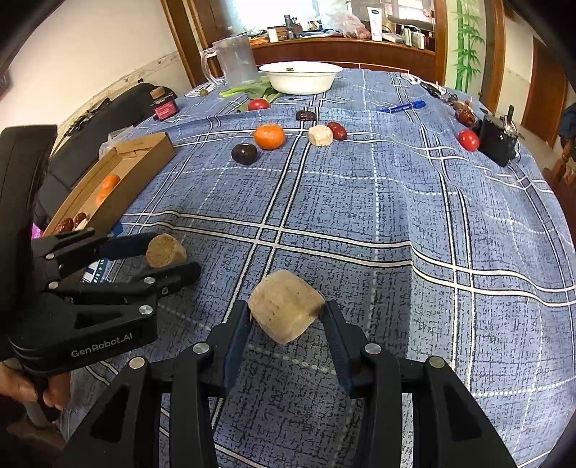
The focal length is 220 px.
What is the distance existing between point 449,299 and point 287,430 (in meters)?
0.126

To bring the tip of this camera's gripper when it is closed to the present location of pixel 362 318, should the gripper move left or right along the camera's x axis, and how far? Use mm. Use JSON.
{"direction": "right", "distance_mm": 45}

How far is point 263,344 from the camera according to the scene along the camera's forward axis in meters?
0.121

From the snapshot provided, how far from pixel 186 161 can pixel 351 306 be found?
0.260 metres

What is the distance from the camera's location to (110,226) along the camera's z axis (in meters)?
0.212

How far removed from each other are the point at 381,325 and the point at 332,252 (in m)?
0.059

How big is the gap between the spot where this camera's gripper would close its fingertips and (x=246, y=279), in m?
0.037

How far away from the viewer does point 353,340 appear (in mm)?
80

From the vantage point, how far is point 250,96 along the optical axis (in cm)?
36.3

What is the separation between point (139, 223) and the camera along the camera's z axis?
0.206 metres

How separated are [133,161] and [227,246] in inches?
12.52

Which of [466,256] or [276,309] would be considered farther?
[466,256]

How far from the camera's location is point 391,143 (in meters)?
0.207

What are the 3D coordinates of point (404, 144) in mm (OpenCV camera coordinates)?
(138, -119, 206)

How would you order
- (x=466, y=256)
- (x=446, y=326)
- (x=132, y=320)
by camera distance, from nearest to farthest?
1. (x=132, y=320)
2. (x=446, y=326)
3. (x=466, y=256)

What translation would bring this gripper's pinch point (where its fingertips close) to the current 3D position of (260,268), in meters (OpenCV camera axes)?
(-0.017, -0.023, 0.022)

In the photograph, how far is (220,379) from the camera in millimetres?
64

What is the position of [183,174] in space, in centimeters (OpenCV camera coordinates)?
(-12.6, -9.3, 24.4)

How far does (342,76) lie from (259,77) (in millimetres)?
190

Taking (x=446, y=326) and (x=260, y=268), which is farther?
(x=260, y=268)

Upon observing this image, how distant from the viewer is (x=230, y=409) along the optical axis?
0.326 feet

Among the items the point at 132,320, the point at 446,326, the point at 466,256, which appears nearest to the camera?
the point at 132,320

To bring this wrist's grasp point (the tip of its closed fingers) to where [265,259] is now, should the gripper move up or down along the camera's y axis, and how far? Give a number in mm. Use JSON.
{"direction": "up", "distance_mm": 29}

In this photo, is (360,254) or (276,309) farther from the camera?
(360,254)

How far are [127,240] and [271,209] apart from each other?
0.407 ft

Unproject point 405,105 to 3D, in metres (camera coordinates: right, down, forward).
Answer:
(0.196, -0.232, 0.262)

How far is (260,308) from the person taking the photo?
4.22 inches
